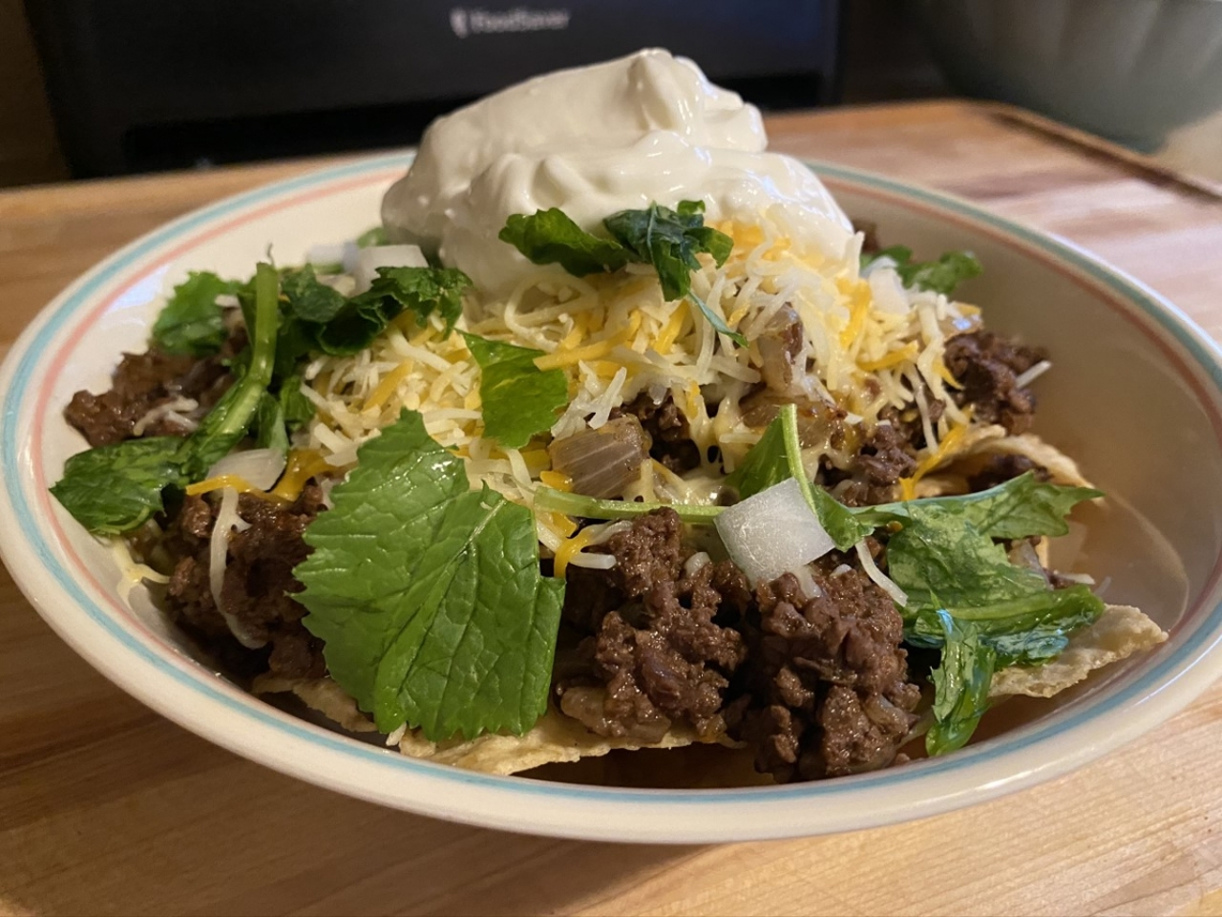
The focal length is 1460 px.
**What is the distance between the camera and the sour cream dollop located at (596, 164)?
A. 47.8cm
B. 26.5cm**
B. 26.5cm

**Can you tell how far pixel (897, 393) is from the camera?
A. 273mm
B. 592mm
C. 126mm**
A. 273mm

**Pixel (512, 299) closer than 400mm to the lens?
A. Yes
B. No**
A. Yes

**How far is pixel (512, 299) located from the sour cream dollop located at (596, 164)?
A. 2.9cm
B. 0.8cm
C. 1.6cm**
A. 2.9cm

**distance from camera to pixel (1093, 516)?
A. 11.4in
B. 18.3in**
A. 11.4in

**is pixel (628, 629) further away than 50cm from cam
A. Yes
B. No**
B. No

